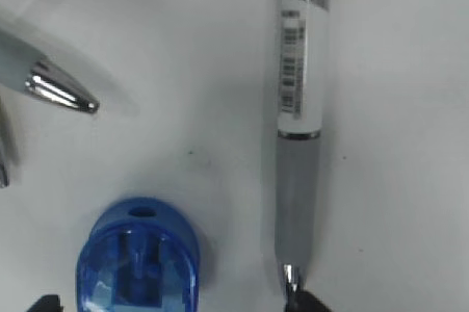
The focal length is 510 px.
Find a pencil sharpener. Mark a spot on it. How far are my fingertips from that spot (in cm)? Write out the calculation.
Where the fingertips would meet: pixel (170, 307), depth: about 12.1 cm
Pencil sharpener: pixel (137, 267), depth: about 14.7 cm
Forward = object depth - fingertip depth = 14.7 - 12.1 = 2.6 cm
Right of the fingertips: about -1.0 cm
Down from the fingertips: about -0.6 cm
Straight-line distance = sqrt(forward^2 + right^2 + down^2) = sqrt(2.6^2 + (-1.0)^2 + (-0.6)^2) = 2.8 cm
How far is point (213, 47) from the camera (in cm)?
13.9
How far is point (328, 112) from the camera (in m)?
0.143
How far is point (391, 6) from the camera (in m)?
0.132
